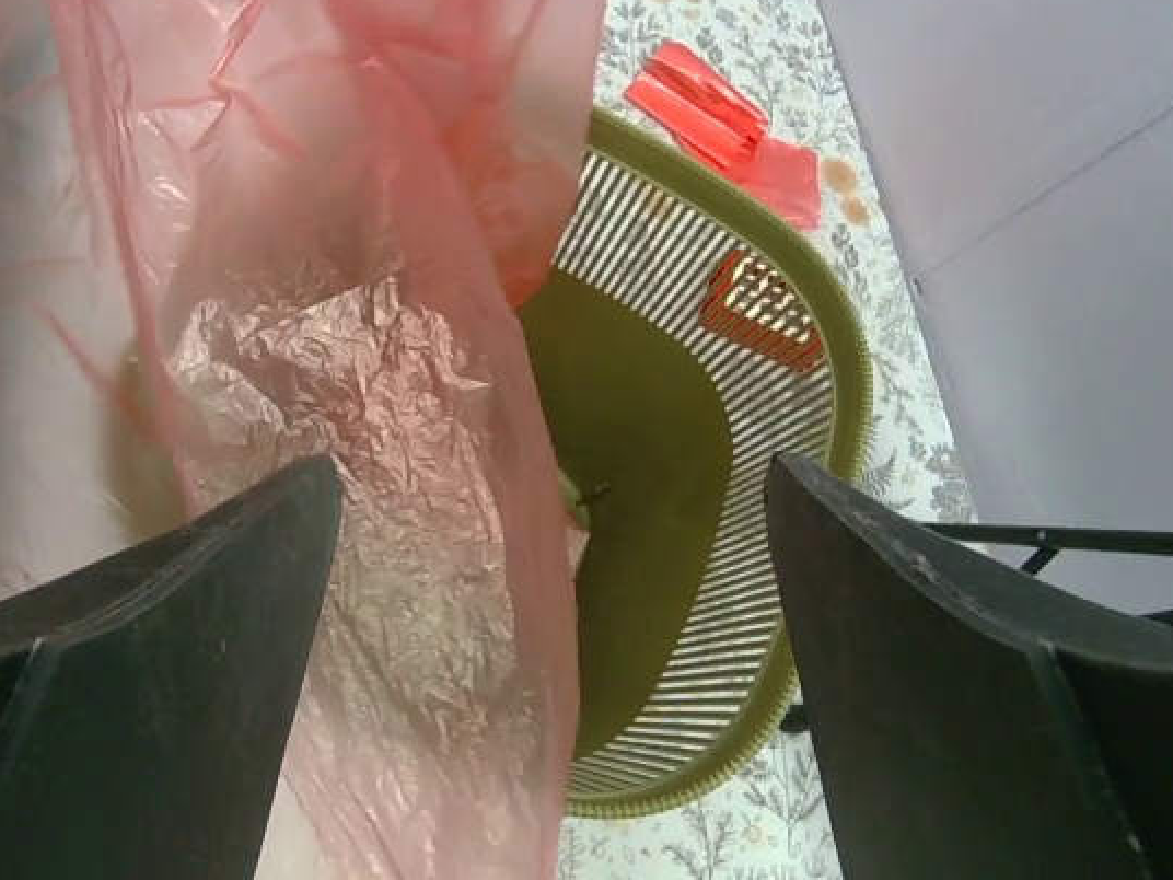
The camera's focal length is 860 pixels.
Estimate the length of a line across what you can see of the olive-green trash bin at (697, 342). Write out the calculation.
Actual size ≈ 23.6 cm
Opposite edges: (677, 153), (737, 767)
Size in pixels = √((737 - 677)² + (767 - 153)²) = 617 px
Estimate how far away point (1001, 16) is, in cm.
69.4
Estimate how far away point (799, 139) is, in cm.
81.9
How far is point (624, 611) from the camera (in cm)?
46.9
